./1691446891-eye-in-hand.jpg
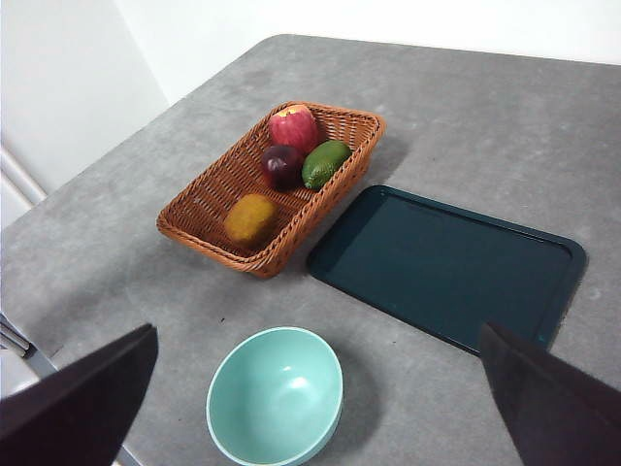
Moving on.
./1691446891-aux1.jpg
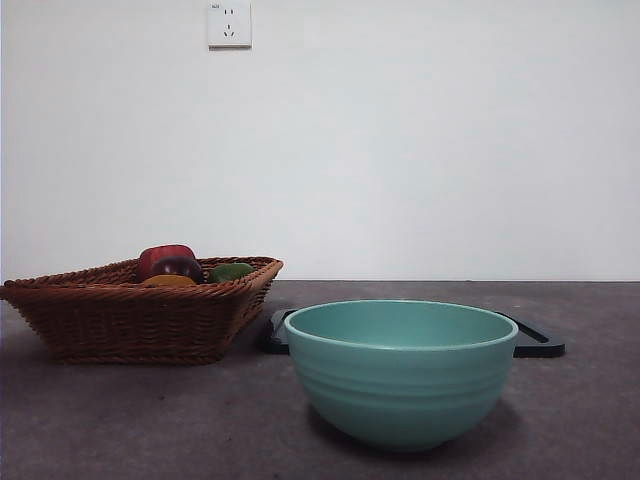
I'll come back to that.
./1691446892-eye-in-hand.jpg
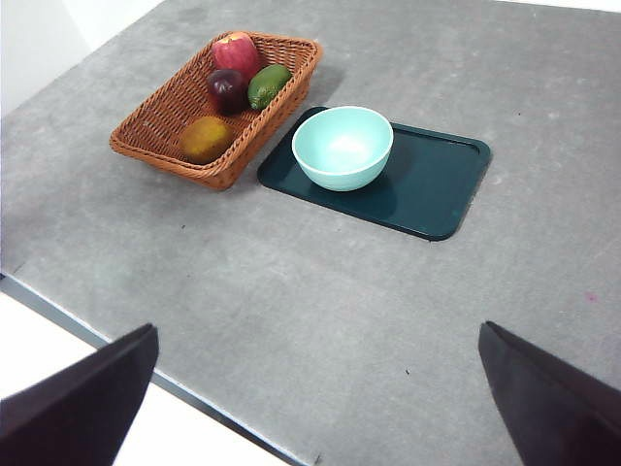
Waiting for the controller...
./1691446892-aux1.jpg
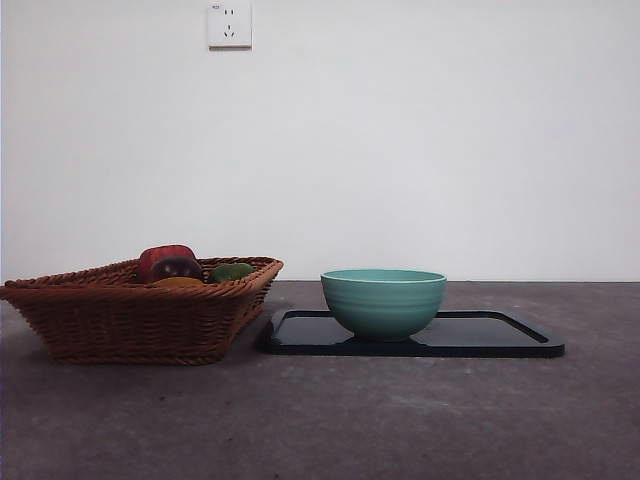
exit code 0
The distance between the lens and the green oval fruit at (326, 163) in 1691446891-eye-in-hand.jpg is 564 millimetres.
